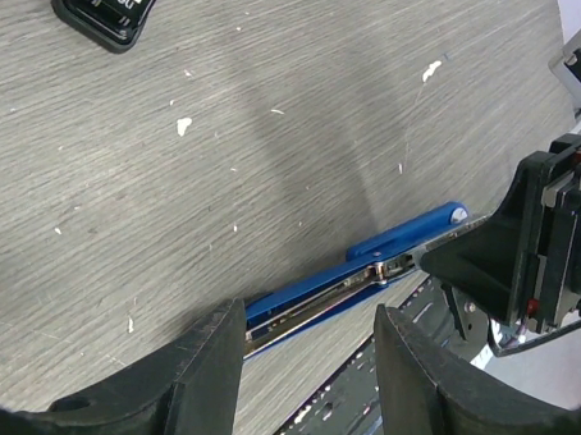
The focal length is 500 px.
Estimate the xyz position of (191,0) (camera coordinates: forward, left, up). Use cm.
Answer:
(27.4, 5.2, 11.3)

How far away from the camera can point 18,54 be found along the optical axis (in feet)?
0.725

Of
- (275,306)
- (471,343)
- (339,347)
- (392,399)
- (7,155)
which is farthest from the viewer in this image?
(471,343)

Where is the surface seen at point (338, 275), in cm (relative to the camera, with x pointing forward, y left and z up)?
(31.5, -3.0, -3.7)

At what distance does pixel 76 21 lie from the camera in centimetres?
23.0

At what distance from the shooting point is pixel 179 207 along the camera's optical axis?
0.881 feet

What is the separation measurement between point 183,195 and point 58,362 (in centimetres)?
10.1

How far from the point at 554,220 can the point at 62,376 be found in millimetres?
244

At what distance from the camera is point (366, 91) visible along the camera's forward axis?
1.193 feet

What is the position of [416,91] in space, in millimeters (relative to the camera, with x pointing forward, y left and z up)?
(403, -101, 100)

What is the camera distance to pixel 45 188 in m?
0.227

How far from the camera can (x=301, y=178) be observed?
1.062 feet

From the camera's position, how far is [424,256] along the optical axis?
1.092 ft

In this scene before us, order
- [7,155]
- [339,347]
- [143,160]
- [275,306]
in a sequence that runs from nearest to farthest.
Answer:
[7,155] < [143,160] < [275,306] < [339,347]

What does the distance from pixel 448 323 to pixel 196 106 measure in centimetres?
29.2

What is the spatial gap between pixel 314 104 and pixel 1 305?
211 millimetres

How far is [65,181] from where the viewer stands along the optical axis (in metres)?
0.232

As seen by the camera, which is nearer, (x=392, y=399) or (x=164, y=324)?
(x=392, y=399)

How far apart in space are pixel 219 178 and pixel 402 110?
0.576 feet

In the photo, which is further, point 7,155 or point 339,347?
point 339,347

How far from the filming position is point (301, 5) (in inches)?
12.73

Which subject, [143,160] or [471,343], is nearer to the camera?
[143,160]

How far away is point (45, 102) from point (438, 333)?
0.342 metres
